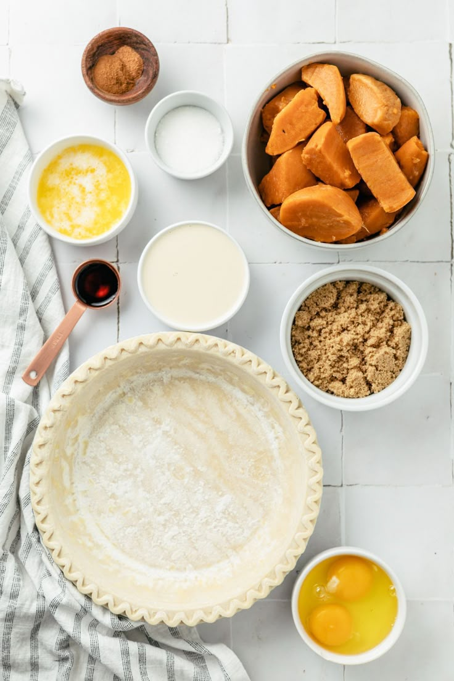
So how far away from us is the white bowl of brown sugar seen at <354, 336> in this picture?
30.2 inches
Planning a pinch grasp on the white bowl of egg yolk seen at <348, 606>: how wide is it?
3.9 inches
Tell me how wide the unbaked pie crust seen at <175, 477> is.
9.7 inches
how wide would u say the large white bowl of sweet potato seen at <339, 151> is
6.3 inches
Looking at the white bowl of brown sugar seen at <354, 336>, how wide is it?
4.9 inches
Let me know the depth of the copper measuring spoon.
31.6 inches
